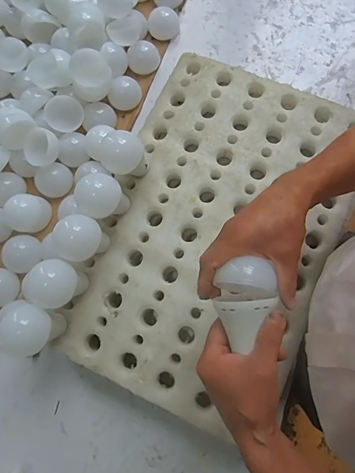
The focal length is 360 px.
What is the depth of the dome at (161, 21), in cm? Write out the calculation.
Endpoints: (163, 6), (163, 41)
Real span ≈ 7.2 cm
Apparent span = 41 − 6 = 35 px
Depth = focal length × real span / apparent span = 360 × 7.2 / 35 = 74.1 cm
